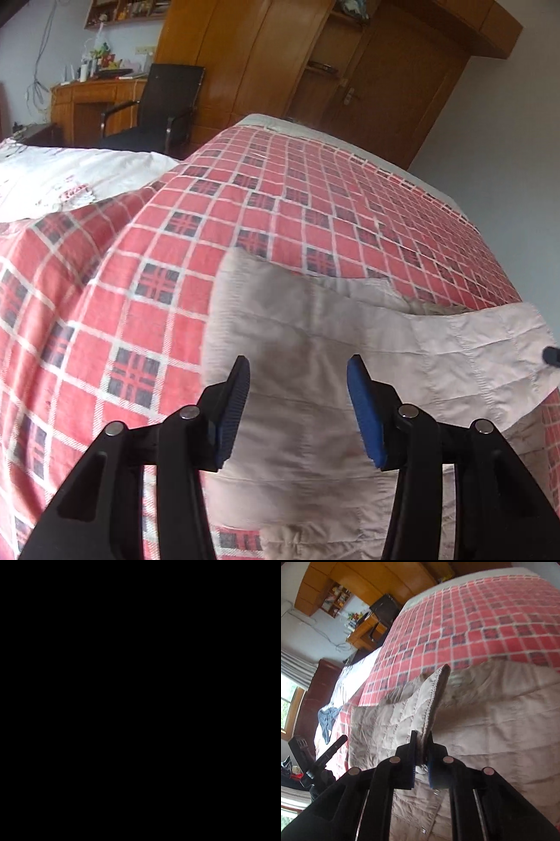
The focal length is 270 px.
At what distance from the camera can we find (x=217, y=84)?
4.861 ft

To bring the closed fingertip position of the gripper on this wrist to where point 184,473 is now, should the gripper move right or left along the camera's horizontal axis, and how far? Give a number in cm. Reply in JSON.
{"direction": "left", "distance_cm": 3.4}

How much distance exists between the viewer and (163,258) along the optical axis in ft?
0.930

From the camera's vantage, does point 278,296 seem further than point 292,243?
No

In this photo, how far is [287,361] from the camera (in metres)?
0.225

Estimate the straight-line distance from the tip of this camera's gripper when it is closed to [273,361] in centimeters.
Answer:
9.8

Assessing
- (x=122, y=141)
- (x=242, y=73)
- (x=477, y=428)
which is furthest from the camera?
(x=242, y=73)

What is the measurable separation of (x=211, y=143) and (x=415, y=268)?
1.745 feet

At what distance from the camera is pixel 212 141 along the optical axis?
1.907ft

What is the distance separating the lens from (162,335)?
224 millimetres

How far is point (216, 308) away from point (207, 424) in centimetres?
18.0

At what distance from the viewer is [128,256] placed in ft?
0.886

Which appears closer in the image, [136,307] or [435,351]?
[136,307]

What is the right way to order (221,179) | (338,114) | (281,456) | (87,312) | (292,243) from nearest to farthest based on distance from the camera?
(281,456) < (87,312) < (292,243) < (221,179) < (338,114)

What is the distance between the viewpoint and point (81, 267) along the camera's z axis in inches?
9.62

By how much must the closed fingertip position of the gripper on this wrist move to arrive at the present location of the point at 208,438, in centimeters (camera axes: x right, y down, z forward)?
(-3.1, 0.6, -6.0)

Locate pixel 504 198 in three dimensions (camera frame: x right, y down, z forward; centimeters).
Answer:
(131.5, -51.5, 108.6)

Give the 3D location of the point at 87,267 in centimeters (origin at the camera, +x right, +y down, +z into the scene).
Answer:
(-23.2, -1.9, 25.4)

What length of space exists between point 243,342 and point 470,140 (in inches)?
87.84

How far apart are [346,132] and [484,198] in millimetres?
1441

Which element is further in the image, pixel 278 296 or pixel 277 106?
pixel 277 106

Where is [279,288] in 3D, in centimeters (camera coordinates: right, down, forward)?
(0.0, 0.9, 27.4)

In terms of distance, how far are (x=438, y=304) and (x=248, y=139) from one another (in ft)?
1.969

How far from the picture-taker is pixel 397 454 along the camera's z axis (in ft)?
0.202

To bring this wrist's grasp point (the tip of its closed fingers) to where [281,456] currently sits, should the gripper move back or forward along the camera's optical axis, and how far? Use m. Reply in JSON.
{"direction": "forward", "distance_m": 0.042}

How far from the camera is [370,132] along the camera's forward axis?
2.175 m

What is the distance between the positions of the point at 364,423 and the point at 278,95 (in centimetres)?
201.9
